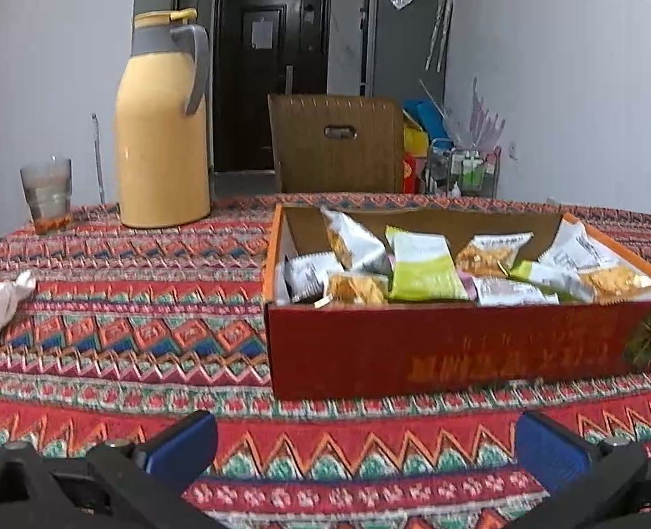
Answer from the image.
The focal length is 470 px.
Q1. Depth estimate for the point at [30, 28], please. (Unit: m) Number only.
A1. 2.27

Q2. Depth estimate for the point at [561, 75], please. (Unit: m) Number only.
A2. 1.50

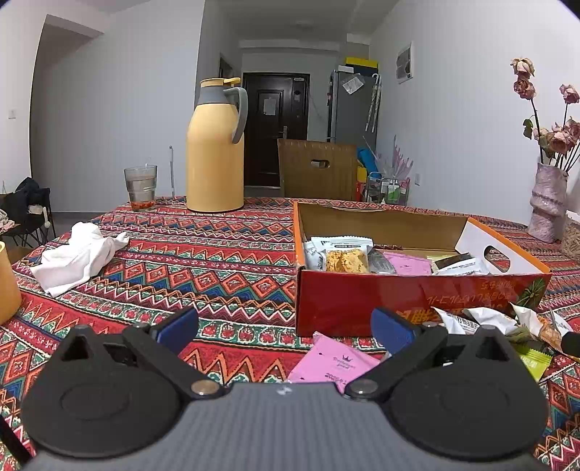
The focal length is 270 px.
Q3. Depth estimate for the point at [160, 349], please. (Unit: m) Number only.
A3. 0.07

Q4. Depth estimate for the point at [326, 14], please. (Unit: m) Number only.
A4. 2.59

